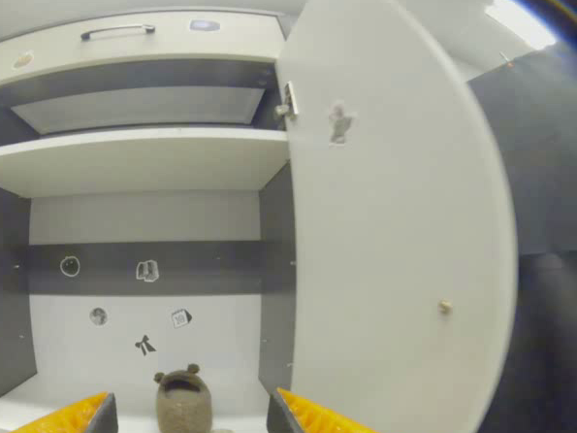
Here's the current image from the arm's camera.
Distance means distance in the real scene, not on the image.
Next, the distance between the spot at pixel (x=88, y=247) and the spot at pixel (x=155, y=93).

About 372 millimeters.

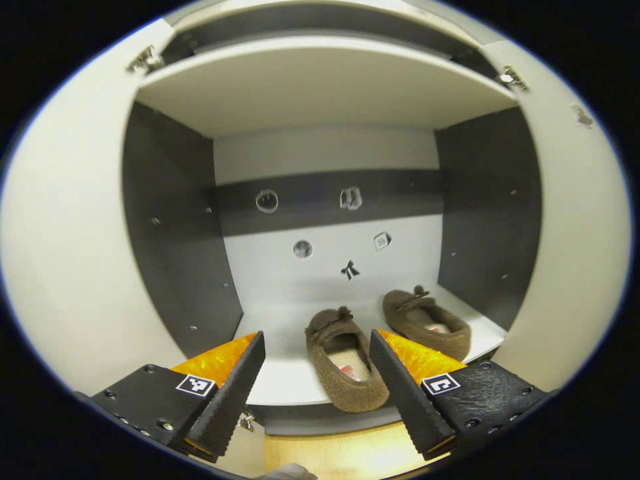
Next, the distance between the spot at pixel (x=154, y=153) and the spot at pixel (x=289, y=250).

About 316 millimeters.

